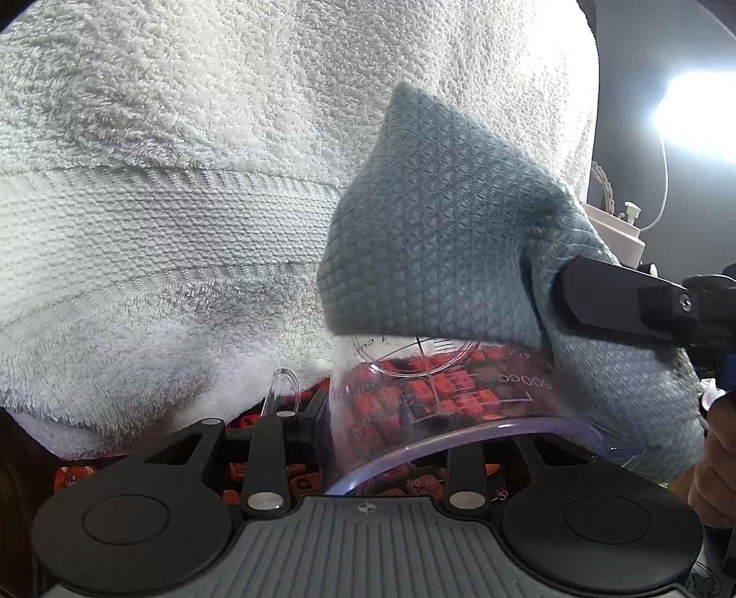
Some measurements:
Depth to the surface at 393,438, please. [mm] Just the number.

78

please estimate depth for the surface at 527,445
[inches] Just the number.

3

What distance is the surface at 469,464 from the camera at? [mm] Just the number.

69

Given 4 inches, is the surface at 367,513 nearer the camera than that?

Yes

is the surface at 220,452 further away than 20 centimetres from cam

No

